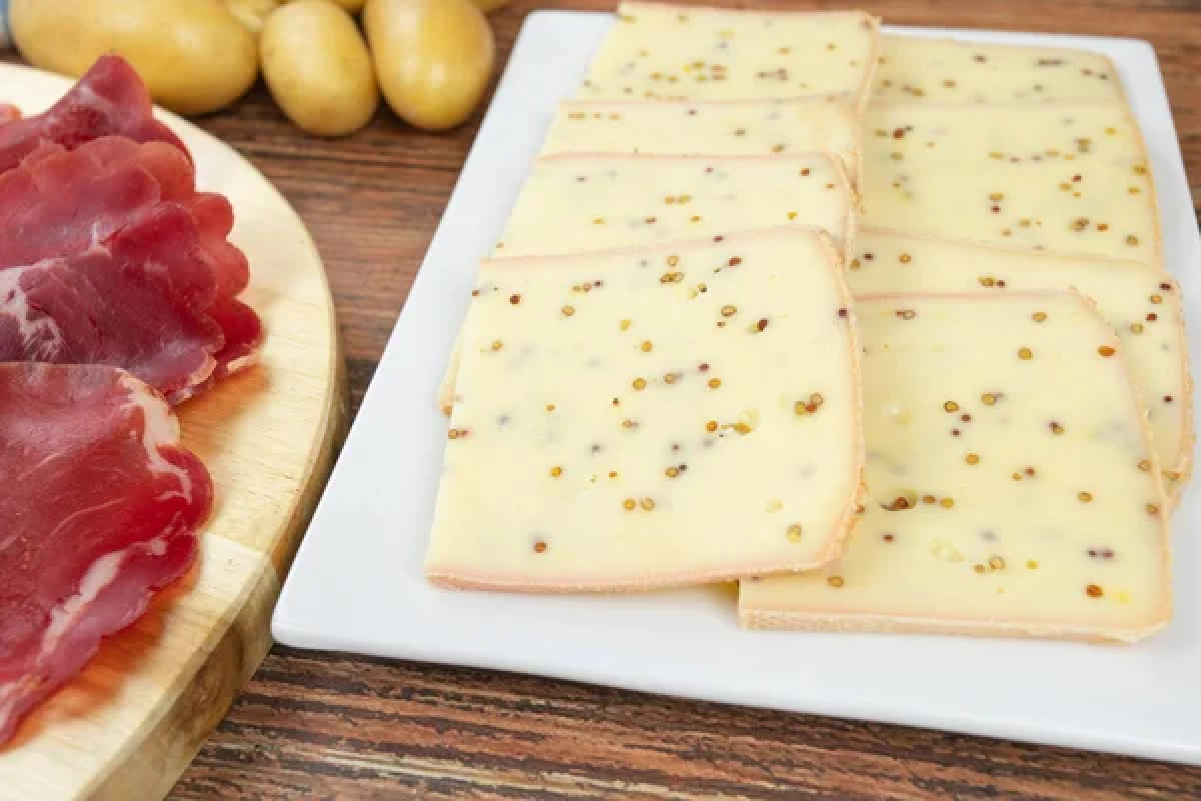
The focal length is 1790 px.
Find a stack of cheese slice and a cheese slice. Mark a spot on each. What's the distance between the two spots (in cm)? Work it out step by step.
Stack of cheese slice: at (999, 369), depth ~ 37.5 cm
Cheese slice: at (651, 419), depth ~ 37.0 cm
Difference in the image plane ~ 7.4 cm
Depth difference = 37.5 - 37.0 = 0.5 cm
Total distance = sqrt(difference in the image plane**2 + depth difference**2) = sqrt(7.4**2 + 0.5**2) = 7.4 cm
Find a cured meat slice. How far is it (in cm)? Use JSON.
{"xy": [233, 347], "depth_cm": 40.9}
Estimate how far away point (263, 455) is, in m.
0.392
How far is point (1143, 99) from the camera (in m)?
0.485
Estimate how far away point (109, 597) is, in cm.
35.5
